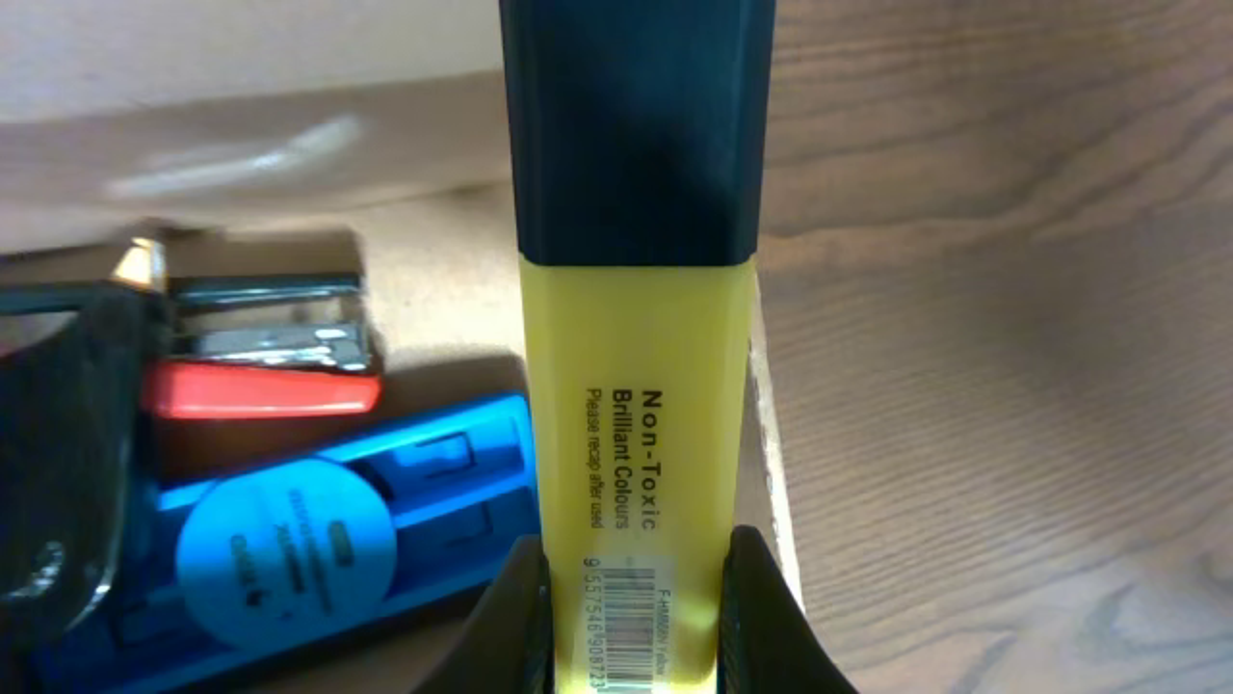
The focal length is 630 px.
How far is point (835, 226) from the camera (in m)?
0.241
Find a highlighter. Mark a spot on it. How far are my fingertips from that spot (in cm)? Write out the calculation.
Where the fingertips would meet: at (615, 570), depth ≈ 9.5 cm
Highlighter: at (636, 74), depth ≈ 5.6 cm
Ahead = object depth − fingertip depth = 5.6 − 9.5 = -3.9 cm
Right of the fingertips ≈ 0.2 cm
Down from the fingertips ≈ -5.8 cm
Distance = √(ahead² + right² + down²) = √((-3.9)² + 0.2² + (-5.8)²) = 7.0 cm
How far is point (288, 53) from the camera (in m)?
0.100
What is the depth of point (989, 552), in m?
0.282
